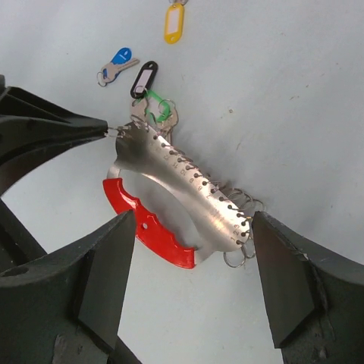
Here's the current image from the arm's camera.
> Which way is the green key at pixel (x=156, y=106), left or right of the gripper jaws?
left
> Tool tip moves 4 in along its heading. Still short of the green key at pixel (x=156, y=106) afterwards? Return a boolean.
True
